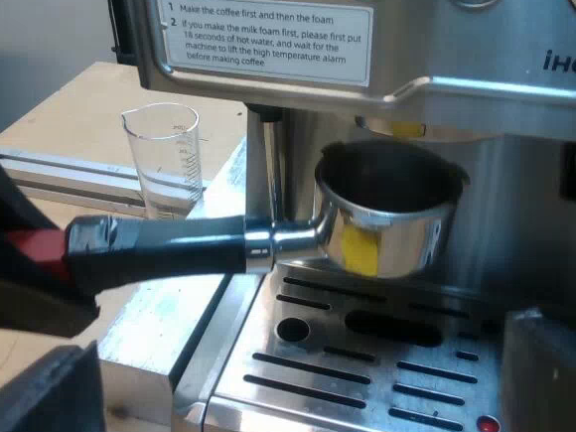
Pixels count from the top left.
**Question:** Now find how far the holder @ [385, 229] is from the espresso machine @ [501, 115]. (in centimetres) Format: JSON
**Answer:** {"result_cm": 6.2}

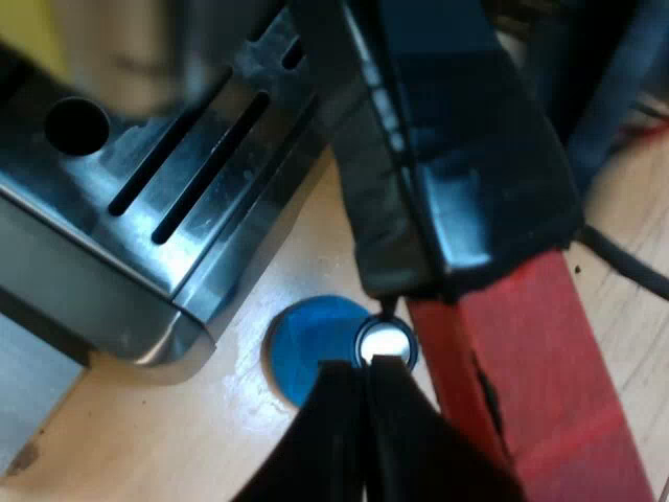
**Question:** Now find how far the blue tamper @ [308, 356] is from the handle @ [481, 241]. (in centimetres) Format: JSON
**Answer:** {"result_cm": 16.6}

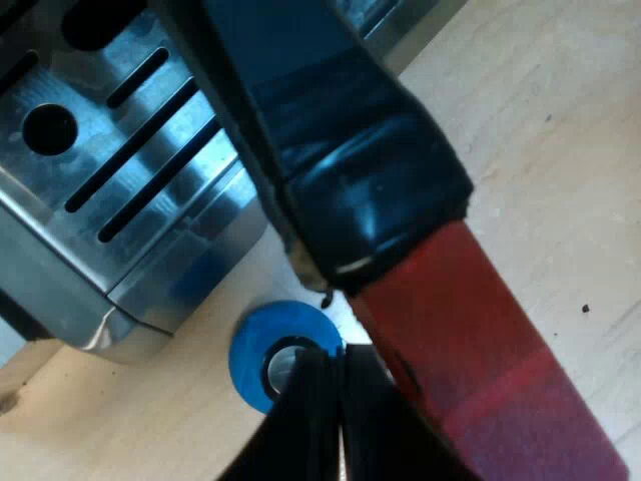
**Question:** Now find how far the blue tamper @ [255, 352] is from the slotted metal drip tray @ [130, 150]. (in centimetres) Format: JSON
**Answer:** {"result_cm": 9.5}

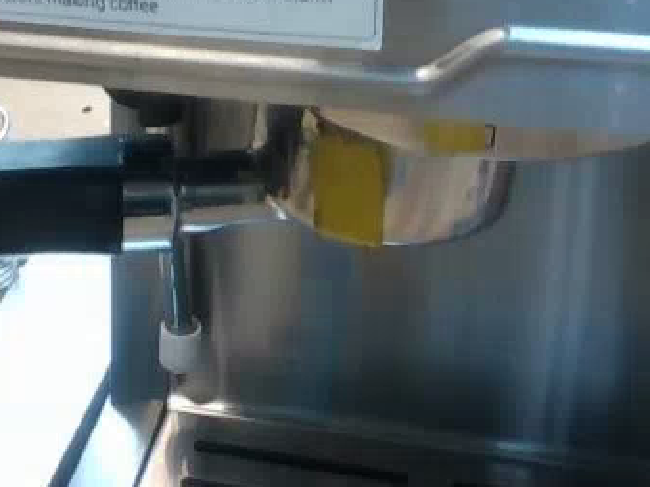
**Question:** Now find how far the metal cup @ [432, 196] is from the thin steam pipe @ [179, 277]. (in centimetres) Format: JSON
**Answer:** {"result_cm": 12.1}

